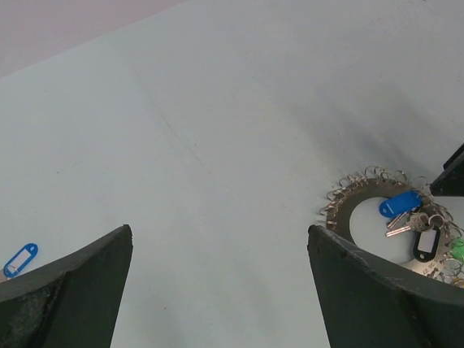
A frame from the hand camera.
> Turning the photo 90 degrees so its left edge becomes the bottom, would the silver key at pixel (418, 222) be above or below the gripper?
Above.
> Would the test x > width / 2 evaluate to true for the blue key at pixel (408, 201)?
Yes.
